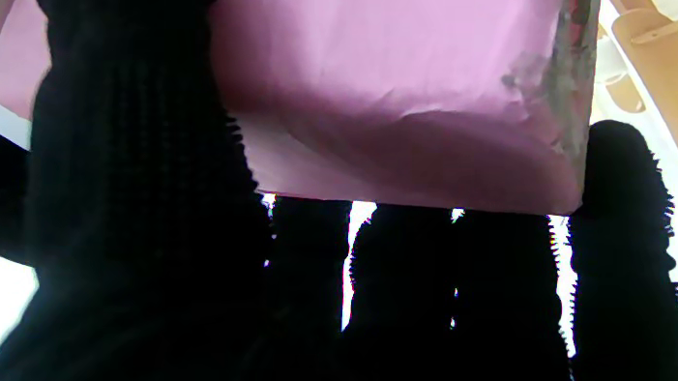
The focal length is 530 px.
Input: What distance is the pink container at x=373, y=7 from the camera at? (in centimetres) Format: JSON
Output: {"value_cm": 9.0}
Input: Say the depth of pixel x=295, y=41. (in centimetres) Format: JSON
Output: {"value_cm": 9.4}
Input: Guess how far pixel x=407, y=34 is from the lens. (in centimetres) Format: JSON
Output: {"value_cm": 8.6}
